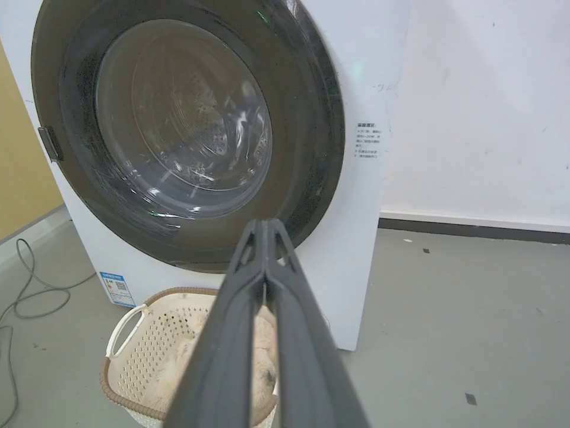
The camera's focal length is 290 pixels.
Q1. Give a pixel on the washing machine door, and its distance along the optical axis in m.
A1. column 183, row 131, 0.49 m

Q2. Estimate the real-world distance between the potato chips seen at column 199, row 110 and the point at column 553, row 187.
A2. I can't tell, because I don't see any potato chips.

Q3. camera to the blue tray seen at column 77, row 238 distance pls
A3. No blue tray in view, so I can't say.

